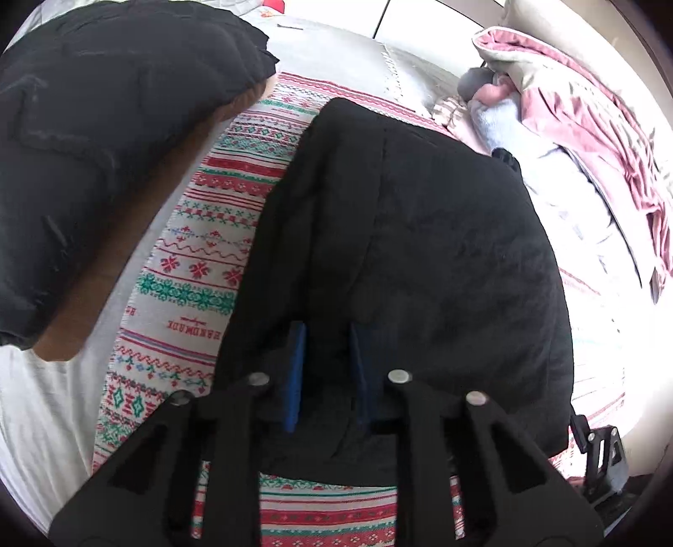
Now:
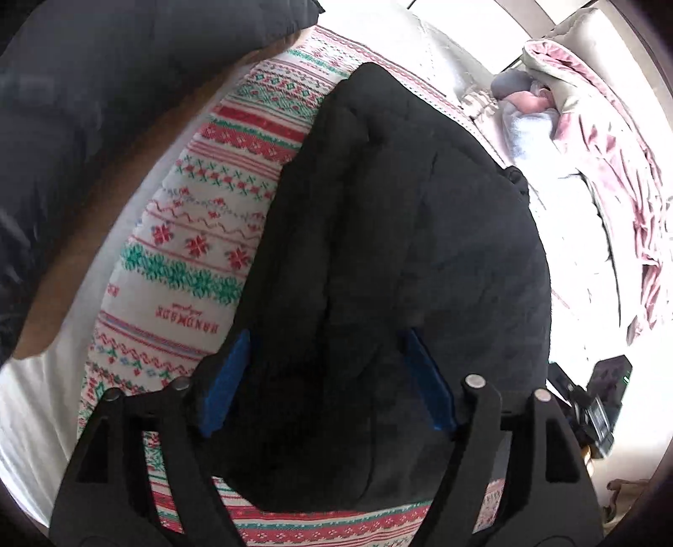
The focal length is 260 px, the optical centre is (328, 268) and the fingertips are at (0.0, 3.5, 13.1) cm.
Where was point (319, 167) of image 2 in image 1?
[293, 194]
